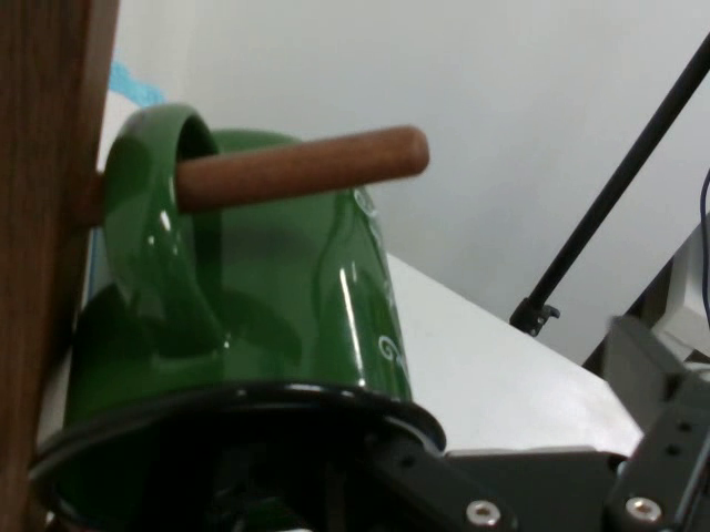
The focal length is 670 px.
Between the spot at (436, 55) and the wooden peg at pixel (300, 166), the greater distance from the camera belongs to the spot at (436, 55).
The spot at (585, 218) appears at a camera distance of 26.3 inches.
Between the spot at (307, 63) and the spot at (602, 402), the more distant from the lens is the spot at (307, 63).
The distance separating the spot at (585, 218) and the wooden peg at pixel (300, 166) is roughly 23.6 inches.
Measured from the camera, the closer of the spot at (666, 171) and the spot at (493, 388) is the spot at (493, 388).
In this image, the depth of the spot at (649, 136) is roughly 23.5 inches.
